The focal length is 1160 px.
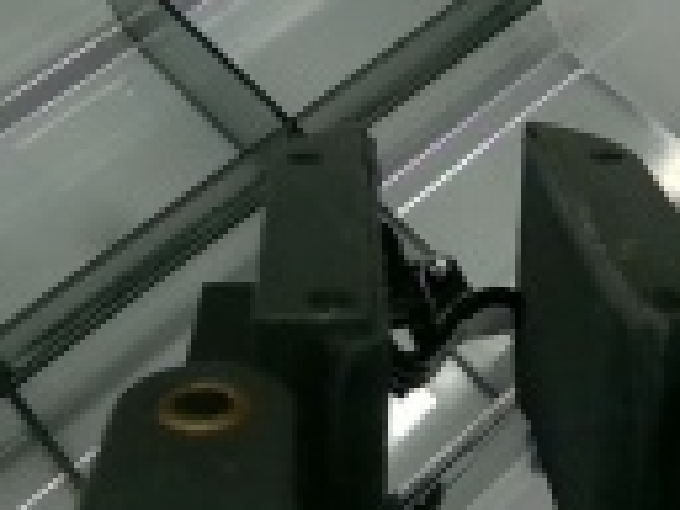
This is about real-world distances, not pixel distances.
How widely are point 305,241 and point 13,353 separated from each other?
0.340ft

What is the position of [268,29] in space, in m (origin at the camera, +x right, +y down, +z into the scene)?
(-0.014, -0.045, 0.227)

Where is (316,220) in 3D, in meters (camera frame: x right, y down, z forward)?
(-0.002, -0.003, 0.091)

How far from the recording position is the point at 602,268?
0.081 meters

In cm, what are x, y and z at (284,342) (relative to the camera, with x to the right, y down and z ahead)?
(-0.4, 0.6, 7.9)

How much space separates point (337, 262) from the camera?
8.4 cm

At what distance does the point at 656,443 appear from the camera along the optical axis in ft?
0.251

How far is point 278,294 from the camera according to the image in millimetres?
81

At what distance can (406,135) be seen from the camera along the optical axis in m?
0.213

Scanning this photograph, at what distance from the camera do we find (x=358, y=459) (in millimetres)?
80

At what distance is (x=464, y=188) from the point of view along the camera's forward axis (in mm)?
208

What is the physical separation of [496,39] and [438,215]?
0.039 m

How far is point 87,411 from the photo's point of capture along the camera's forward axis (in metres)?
0.188

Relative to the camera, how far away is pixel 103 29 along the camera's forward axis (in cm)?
22.8
